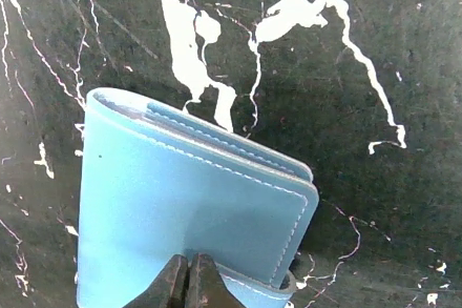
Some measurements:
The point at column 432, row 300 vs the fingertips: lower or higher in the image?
Lower.
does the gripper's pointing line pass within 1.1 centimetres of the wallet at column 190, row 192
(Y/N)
N.
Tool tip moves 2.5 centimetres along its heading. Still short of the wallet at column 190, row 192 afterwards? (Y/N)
N.
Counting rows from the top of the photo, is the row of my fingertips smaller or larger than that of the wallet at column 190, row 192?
Larger.
